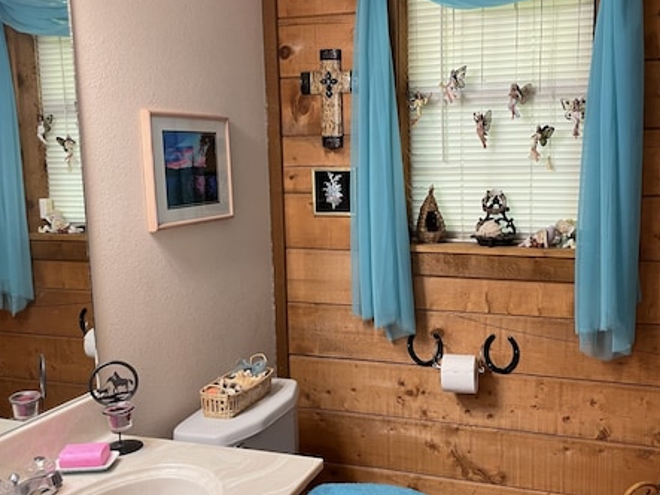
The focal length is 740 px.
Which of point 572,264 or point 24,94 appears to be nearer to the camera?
point 24,94

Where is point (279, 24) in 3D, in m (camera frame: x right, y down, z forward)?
(-0.17, -0.77, 2.59)

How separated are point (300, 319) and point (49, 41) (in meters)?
1.35

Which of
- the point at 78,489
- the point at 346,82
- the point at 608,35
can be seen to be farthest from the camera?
the point at 346,82

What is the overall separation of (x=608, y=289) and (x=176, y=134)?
1.32m

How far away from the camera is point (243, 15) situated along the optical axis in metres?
2.46

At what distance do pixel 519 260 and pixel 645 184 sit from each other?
449 mm

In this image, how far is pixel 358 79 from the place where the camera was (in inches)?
94.9

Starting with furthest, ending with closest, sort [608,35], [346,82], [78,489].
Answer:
[346,82]
[608,35]
[78,489]

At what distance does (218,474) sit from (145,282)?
60cm

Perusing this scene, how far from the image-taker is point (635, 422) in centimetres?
228

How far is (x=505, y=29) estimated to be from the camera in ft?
7.77

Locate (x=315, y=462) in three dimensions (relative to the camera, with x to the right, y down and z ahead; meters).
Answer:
(-0.03, 0.48, 1.64)

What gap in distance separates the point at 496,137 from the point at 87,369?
4.75 ft

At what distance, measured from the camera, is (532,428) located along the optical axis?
7.89 ft

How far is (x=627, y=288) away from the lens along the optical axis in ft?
7.00

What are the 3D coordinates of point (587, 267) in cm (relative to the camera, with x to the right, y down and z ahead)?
(77, 6, 216)

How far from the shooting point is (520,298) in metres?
2.37

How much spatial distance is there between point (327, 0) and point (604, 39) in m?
0.93

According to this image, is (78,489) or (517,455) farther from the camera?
(517,455)

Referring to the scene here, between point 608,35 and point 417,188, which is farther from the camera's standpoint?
point 417,188

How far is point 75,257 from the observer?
1739 millimetres

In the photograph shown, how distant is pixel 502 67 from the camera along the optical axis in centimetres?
239
